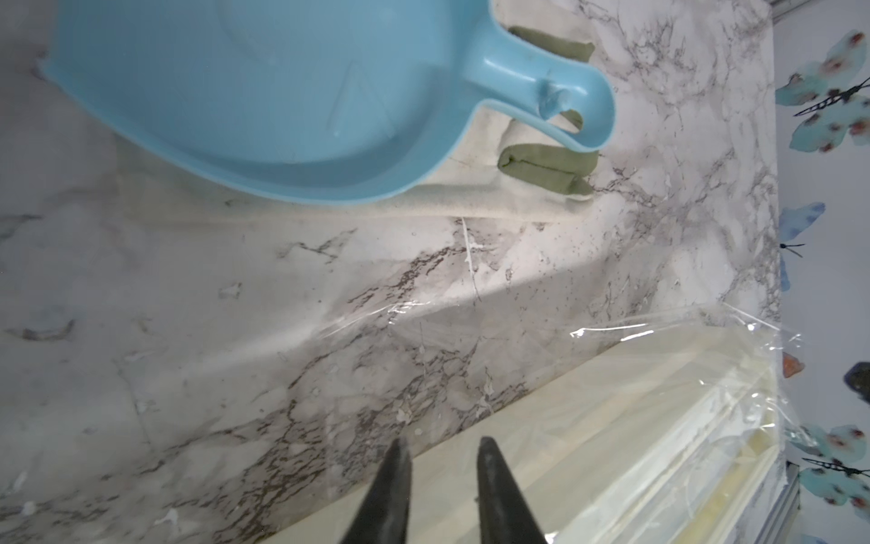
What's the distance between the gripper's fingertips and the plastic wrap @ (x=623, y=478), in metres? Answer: about 0.084 metres
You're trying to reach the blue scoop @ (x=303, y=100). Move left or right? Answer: left
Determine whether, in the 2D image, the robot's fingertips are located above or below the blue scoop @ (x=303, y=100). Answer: below
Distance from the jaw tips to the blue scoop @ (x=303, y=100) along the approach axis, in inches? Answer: about 2.9 inches
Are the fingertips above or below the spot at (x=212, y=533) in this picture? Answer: above
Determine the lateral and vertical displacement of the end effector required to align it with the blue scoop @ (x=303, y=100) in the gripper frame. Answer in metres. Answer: 0.053 metres left / 0.092 metres up
